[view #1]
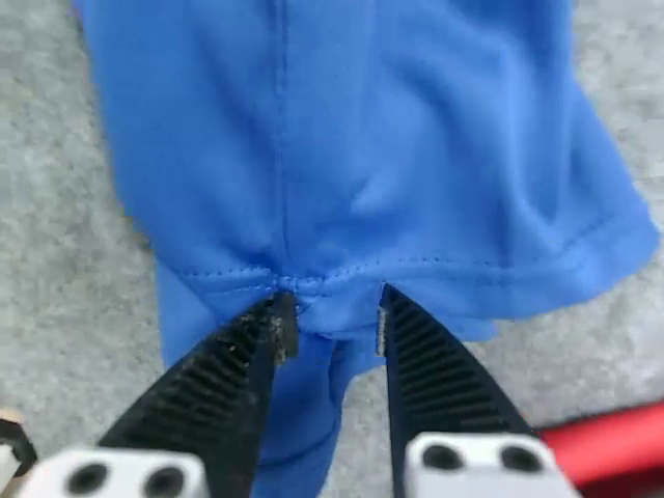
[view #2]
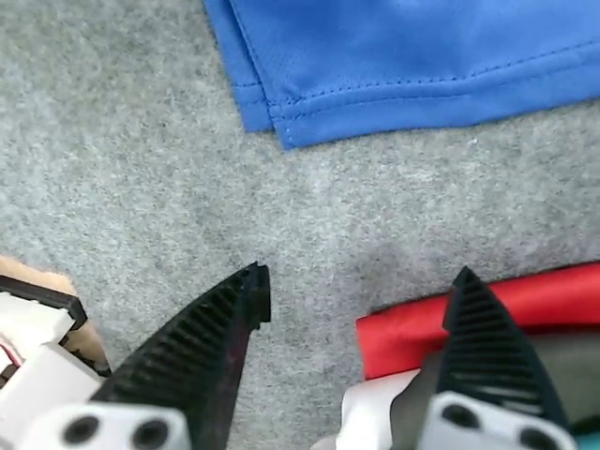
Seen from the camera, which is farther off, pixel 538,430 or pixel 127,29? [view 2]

pixel 127,29

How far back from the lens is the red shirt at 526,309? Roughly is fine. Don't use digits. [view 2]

seventeen centimetres

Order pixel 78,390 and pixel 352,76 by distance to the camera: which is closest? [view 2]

pixel 352,76

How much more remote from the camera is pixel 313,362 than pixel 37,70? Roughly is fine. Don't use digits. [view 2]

six centimetres

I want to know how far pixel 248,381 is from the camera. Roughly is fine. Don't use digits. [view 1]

ten centimetres

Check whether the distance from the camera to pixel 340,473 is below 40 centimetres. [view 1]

yes

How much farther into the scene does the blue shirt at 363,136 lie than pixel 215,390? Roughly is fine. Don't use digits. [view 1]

two centimetres

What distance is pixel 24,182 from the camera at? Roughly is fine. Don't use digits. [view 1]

twelve centimetres

